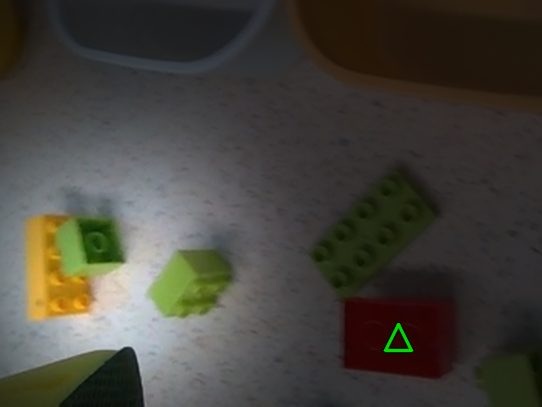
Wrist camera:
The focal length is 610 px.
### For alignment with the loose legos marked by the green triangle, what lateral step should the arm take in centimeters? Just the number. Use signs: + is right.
2.3

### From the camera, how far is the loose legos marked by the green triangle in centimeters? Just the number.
26.5

